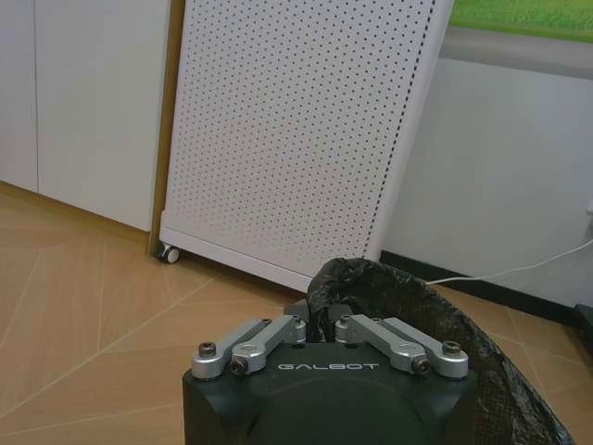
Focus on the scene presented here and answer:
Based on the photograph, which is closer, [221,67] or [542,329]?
[221,67]

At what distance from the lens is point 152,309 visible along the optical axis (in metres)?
0.78

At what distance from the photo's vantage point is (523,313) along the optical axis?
3.750ft

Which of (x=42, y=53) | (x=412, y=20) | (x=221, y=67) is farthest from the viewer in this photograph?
(x=42, y=53)

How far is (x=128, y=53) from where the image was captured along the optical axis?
0.86 meters

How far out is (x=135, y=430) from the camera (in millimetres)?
504

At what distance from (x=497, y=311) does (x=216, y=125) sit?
985 mm

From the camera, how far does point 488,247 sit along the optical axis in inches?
45.34

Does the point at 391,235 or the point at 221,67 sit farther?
the point at 391,235

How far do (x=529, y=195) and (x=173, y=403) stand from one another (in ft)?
3.58

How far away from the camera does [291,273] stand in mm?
861

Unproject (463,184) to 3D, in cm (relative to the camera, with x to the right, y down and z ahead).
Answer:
(52.2, -13.1, 113.6)

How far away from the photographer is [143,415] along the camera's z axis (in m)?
0.53

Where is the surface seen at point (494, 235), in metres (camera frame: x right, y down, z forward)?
(0.620, 0.026, 1.138)

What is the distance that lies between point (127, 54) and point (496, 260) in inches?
47.02

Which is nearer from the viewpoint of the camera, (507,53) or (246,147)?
(246,147)

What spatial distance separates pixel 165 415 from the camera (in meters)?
0.54

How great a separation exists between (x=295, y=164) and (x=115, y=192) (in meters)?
0.51

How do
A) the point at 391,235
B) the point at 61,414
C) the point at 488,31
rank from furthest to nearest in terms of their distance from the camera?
the point at 391,235, the point at 488,31, the point at 61,414

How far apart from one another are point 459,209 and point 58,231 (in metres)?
1.20

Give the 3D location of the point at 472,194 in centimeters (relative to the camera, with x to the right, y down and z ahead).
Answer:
(54.7, -10.2, 113.4)

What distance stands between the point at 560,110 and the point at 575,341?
0.65m

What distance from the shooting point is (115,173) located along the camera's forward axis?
3.149 ft
